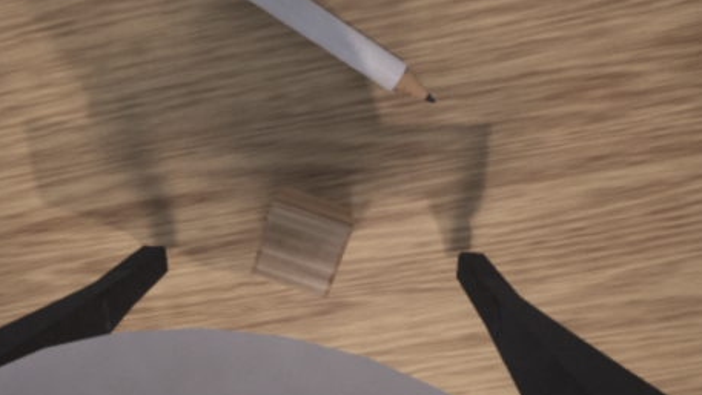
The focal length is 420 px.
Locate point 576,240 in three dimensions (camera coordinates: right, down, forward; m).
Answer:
(0.076, 0.015, 0.145)

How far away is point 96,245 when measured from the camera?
0.140m

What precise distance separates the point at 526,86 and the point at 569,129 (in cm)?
2.0

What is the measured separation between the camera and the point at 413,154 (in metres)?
0.137

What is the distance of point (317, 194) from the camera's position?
13.9 centimetres

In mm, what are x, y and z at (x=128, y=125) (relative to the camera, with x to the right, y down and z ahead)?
(-71, -23, 132)

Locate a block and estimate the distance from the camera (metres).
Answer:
(303, 242), 0.117 metres

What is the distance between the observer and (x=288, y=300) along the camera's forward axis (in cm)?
14.7

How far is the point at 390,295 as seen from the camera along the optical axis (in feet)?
0.485

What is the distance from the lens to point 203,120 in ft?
0.434

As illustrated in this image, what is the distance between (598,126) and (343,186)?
8.1cm

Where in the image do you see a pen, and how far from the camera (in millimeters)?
(307, 19), 119 millimeters

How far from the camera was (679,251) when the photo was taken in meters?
0.147

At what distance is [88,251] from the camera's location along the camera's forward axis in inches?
5.54
